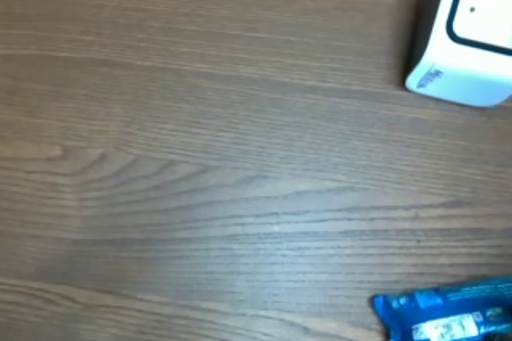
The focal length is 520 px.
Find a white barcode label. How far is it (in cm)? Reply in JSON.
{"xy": [448, 329], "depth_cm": 42.1}
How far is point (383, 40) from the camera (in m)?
0.495
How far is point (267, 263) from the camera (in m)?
0.454
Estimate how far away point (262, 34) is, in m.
0.495
